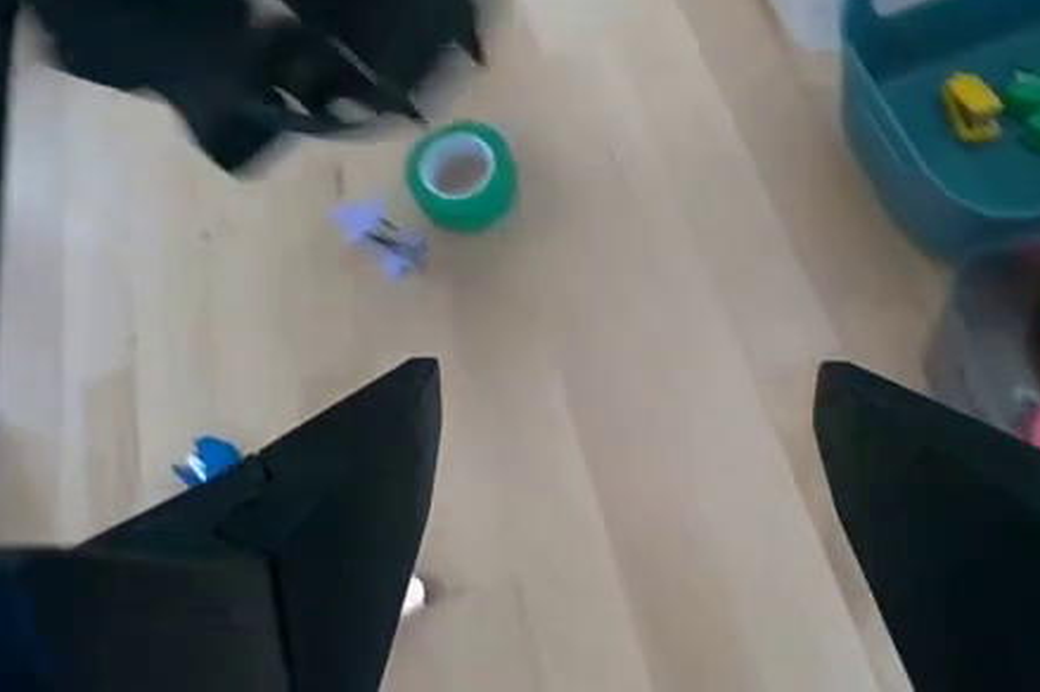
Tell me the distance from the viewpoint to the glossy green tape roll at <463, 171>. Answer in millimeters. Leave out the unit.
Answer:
454
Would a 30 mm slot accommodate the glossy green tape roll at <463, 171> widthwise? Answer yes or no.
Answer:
no
